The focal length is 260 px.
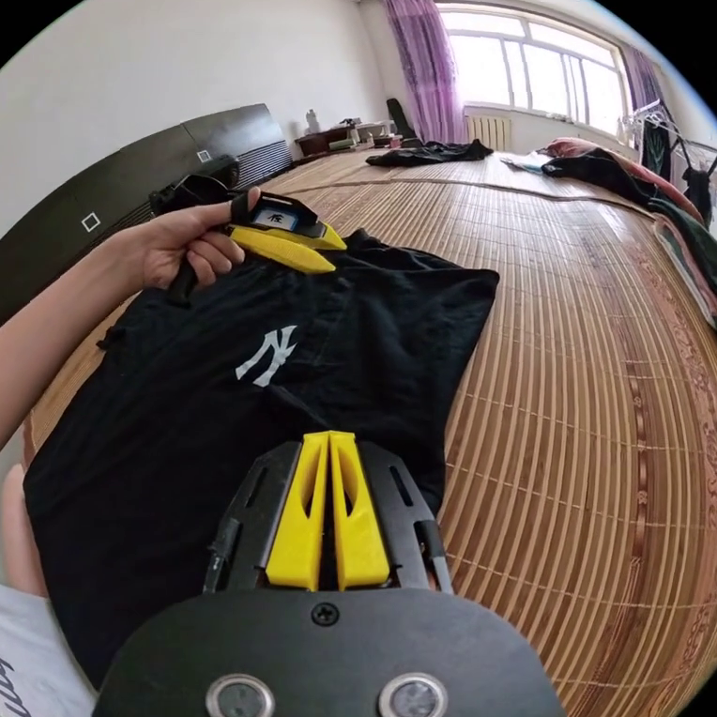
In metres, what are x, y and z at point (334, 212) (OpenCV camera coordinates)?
(-0.060, -0.436, 0.731)

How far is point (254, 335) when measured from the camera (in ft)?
1.330

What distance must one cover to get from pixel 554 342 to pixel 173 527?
20.99 inches

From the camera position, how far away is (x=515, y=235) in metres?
0.501

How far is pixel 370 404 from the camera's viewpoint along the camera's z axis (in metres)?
0.286

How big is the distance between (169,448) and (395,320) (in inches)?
14.33

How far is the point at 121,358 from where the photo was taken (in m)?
0.465

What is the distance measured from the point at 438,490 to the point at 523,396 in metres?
0.145

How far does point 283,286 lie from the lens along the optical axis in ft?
1.571

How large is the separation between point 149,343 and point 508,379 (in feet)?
2.209

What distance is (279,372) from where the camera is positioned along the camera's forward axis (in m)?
0.344

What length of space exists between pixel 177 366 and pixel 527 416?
524mm

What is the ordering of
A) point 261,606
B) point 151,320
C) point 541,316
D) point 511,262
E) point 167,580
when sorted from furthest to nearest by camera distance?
point 151,320, point 511,262, point 541,316, point 167,580, point 261,606

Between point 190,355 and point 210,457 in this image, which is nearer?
point 210,457

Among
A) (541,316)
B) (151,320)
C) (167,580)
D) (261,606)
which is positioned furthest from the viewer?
(151,320)

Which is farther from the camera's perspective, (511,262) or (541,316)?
(511,262)

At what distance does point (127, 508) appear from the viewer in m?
0.229

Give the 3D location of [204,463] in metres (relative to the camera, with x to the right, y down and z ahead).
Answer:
(-0.189, 0.124, 0.268)

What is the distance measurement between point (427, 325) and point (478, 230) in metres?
0.351

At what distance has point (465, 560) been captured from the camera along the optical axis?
170 mm

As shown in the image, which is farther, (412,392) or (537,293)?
(537,293)

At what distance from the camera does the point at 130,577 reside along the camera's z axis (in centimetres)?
16.2

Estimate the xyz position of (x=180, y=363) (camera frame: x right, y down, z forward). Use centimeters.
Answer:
(-31.3, -0.1, 40.1)
